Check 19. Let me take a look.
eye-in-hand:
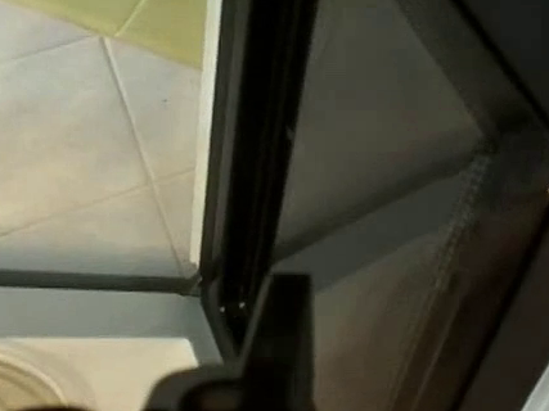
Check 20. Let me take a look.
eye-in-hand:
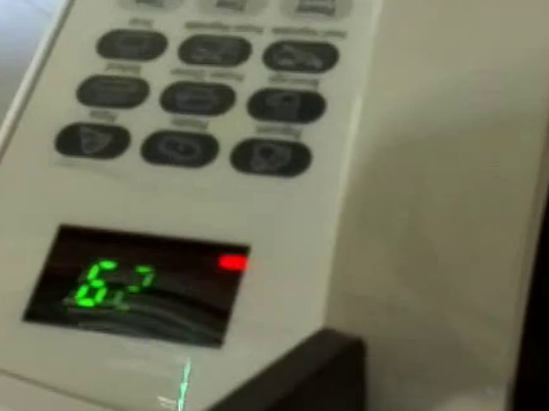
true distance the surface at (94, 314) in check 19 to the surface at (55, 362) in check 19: 1.3 inches
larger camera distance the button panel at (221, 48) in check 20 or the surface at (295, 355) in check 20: The button panel at (221, 48) in check 20
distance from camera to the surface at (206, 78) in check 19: 17.9 inches
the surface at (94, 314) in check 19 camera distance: 21.0 inches
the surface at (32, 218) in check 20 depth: 7.2 inches
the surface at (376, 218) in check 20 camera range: 5.9 inches
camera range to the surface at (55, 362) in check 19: 20.8 inches
